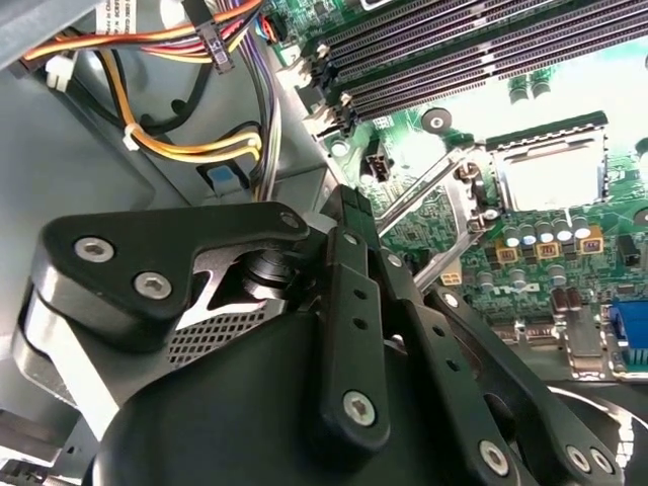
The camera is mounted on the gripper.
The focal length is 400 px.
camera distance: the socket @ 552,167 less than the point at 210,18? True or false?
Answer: False
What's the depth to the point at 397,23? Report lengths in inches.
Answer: Around 5.2 in
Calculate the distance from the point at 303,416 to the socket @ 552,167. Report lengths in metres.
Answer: Around 0.147 m
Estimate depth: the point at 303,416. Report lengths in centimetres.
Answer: Around 6.5 cm
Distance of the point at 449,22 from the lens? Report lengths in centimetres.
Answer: Around 13.0 cm
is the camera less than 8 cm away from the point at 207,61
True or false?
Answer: False
